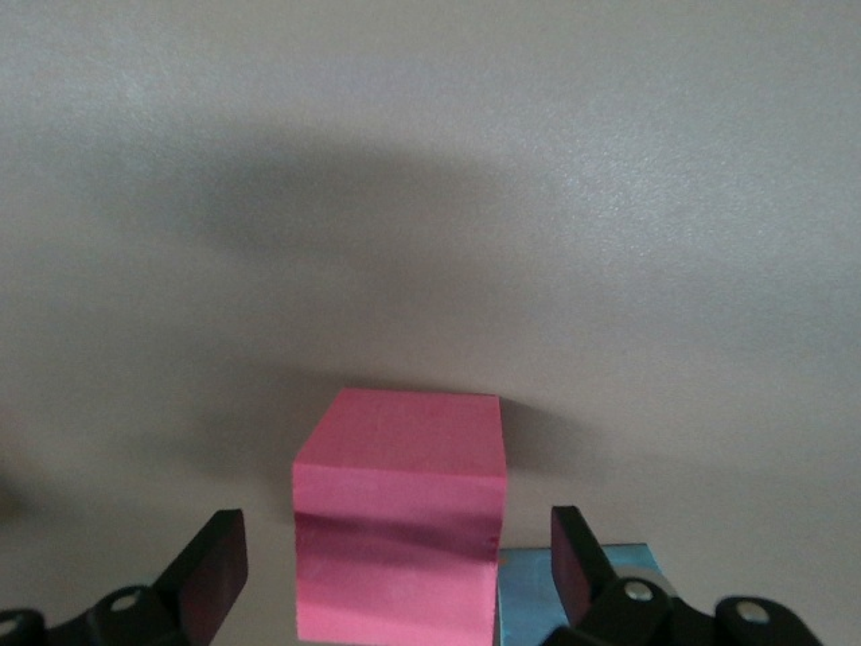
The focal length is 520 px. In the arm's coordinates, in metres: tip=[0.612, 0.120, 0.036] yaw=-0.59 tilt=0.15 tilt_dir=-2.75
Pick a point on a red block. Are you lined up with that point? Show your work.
Red block: at (400, 518)
Going straight down, the gripper lands at: (399, 514)
Error right in the image ≈ 0.003 m
Error up in the image ≈ 0.010 m
Image right, in the arm's axes = (cos(yaw), sin(yaw)) = (cos(-0.59), sin(-0.59)) = (0.831, -0.556)
Image up, in the arm's axes = (-sin(yaw), cos(yaw)) = (0.556, 0.831)
Move = error right × image right + error up × image up = 0.003 × (0.831, -0.556) + 0.010 × (0.556, 0.831) = (0.008, 0.007) m
New position = tip + move = (0.612, 0.120) + (0.008, 0.007) = (0.620, 0.127) m
Distance to move = √(0.008² + 0.007²) = 0.011 m
Lined up (within 0.02 m)? 0.011 < 0.02, so yes
